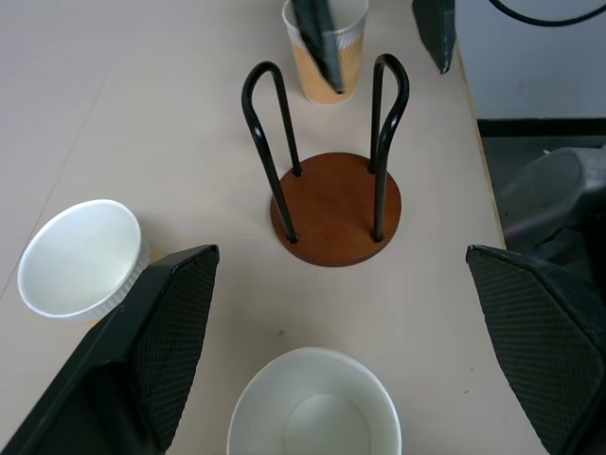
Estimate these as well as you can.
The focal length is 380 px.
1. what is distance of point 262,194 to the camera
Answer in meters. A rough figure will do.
Approx. 0.32 meters
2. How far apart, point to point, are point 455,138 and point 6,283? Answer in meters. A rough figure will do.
Approx. 0.41 meters
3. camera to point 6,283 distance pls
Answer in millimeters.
Approx. 316 millimeters
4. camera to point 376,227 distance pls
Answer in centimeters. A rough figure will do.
Approx. 27 centimeters
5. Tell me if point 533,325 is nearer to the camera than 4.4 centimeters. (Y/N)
N
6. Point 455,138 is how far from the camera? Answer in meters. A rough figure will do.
Approx. 0.33 meters
